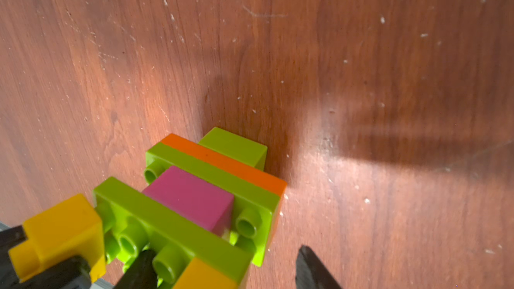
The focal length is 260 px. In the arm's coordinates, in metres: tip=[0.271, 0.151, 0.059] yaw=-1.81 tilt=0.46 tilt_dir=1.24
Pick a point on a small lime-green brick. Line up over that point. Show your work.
Small lime-green brick: pixel (222, 141)
Where the gripper would land: (244, 237)
Offset right in the picture ~ -0.026 m
Offset up in the picture ~ 0.019 m
Picture right, in the arm's axes = (cos(yaw), sin(yaw)) = (cos(-1.81), sin(-1.81)) = (-0.237, -0.972)
Picture up, in the arm's axes = (-sin(yaw), cos(yaw)) = (0.972, -0.237)
Move = offset right * picture right + offset up * picture up = -0.026 * (-0.237, -0.972) + 0.019 * (0.972, -0.237) = (0.025, 0.021) m
Goal = tip + move = (0.271, 0.151) + (0.025, 0.021) = (0.296, 0.172) m
Length of the move = sqrt(0.025**2 + 0.021**2) = 0.033 m
Lined up to begin with (within 0.02 m)? 0.033 >= 0.02, so no
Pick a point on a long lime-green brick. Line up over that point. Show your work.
Long lime-green brick: pixel (121, 201)
Where the gripper would land: (244, 237)
Offset right in the picture ~ -0.037 m
Offset up in the picture ~ 0.022 m
Picture right, in the arm's axes = (cos(yaw), sin(yaw)) = (cos(-1.81), sin(-1.81)) = (-0.237, -0.972)
Picture up, in the arm's axes = (-sin(yaw), cos(yaw)) = (0.972, -0.237)
Move = offset right * picture right + offset up * picture up = -0.037 * (-0.237, -0.972) + 0.022 * (0.972, -0.237) = (0.030, 0.031) m
Goal = tip + move = (0.271, 0.151) + (0.030, 0.031) = (0.301, 0.182) m
Length of the move = sqrt(0.030**2 + 0.031**2) = 0.043 m
Lined up to begin with (within 0.02 m)? 0.043 >= 0.02, so no
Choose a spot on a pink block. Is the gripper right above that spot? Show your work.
Pink block: pixel (185, 193)
Where the gripper would land: (244, 237)
Offset right in the picture ~ -0.021 m
Offset up in the picture ~ 0.020 m
Picture right, in the arm's axes = (cos(yaw), sin(yaw)) = (cos(-1.81), sin(-1.81)) = (-0.237, -0.972)
Picture up, in the arm's axes = (-sin(yaw), cos(yaw)) = (0.972, -0.237)
Move = offset right * picture right + offset up * picture up = -0.021 * (-0.237, -0.972) + 0.020 * (0.972, -0.237) = (0.024, 0.016) m
Goal = tip + move = (0.271, 0.151) + (0.024, 0.016) = (0.295, 0.167) m
Length of the move = sqrt(0.024**2 + 0.016**2) = 0.029 m
Lined up (within 0.02 m)? 0.029 >= 0.02, so no
